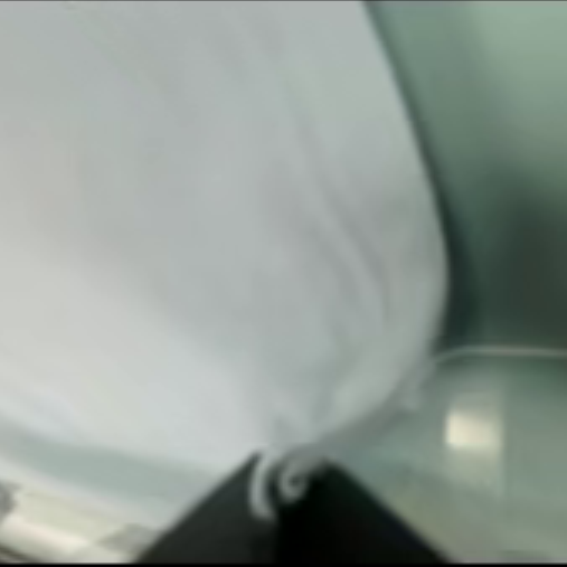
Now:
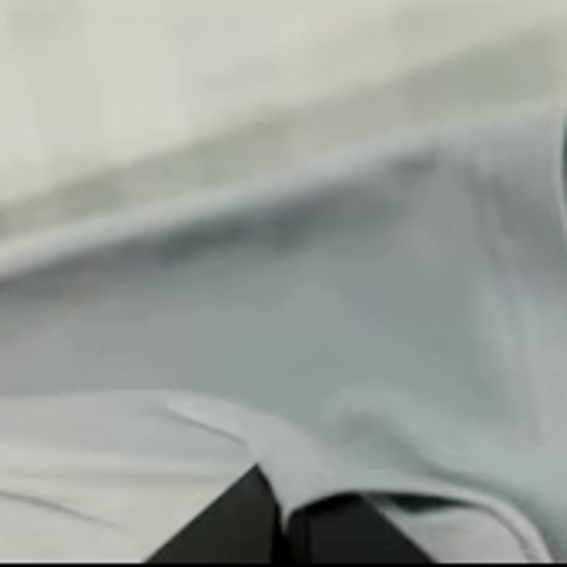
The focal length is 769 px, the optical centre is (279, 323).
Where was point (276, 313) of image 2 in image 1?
out of view
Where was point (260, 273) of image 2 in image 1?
out of view
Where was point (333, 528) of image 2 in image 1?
on the gripper
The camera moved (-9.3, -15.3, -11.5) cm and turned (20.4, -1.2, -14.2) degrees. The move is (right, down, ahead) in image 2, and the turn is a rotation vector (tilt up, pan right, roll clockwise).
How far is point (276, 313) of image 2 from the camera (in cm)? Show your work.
Match in image 1: out of view, so can't triangulate
Estimated depth ≈ 24.8 cm
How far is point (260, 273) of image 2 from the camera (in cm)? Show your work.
Match in image 1: out of view, so can't triangulate
Estimated depth ≈ 24.7 cm
